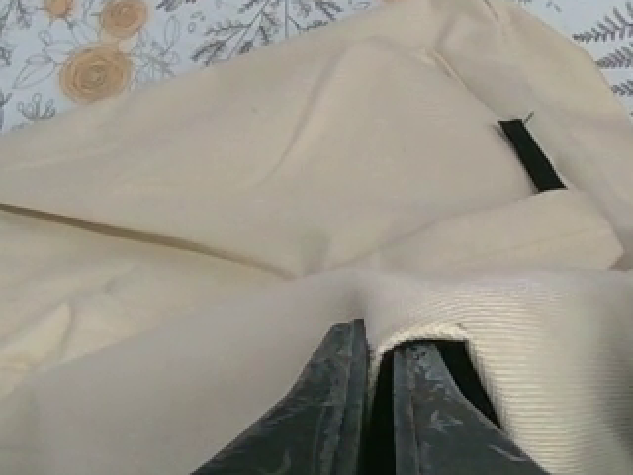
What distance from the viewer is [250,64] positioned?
44.0 cm

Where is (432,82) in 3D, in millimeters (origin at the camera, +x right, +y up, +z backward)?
(59, 78, -422)

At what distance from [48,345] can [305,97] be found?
0.166 metres

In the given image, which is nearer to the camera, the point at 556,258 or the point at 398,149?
the point at 556,258

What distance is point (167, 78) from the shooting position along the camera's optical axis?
48.1 cm

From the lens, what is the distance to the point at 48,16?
501mm

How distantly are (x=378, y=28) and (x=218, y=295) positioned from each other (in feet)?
0.528

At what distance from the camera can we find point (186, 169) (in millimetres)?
415

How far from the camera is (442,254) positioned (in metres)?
0.376

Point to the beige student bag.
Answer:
(228,189)

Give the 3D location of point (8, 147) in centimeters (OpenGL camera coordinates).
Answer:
(-15.0, 4.5, -43.5)

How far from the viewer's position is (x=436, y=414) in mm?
98

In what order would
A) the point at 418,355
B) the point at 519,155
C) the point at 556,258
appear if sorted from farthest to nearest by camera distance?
the point at 519,155 → the point at 556,258 → the point at 418,355

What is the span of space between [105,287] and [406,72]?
7.00 inches

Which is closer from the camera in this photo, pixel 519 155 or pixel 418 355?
pixel 418 355

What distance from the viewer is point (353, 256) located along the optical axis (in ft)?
1.285

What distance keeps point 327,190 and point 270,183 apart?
28 mm

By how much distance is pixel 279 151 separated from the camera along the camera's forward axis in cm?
41.5
